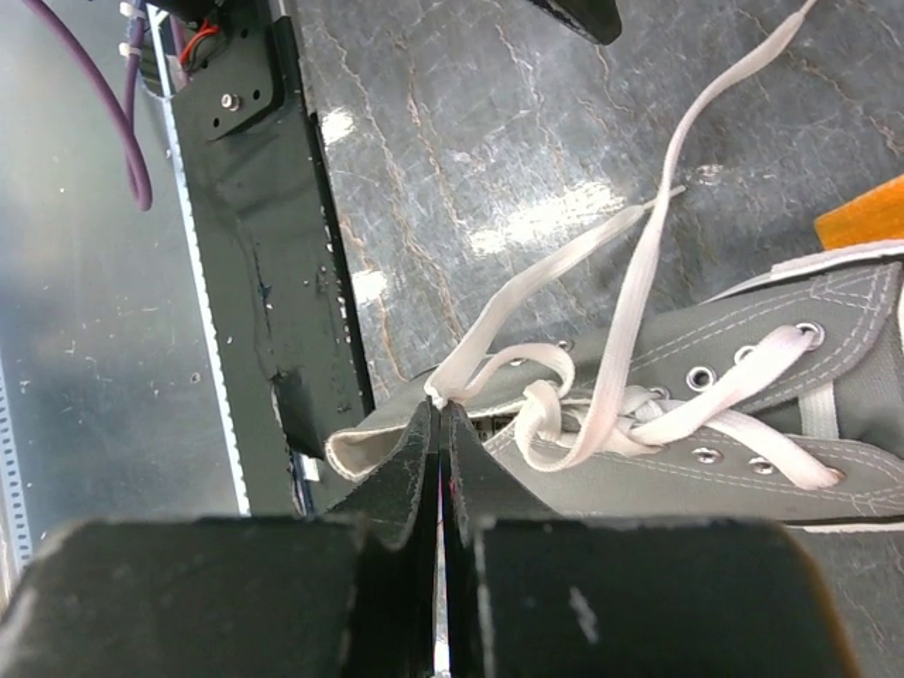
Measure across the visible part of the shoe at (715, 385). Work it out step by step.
True size ≈ 14.0 cm
Endpoints: (578, 238), (848, 528)
Apparent size = sqrt((848 - 578)^2 + (528 - 238)^2) = 396 px
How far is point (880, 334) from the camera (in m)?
0.15
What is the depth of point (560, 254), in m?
0.24
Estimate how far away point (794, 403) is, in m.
0.17
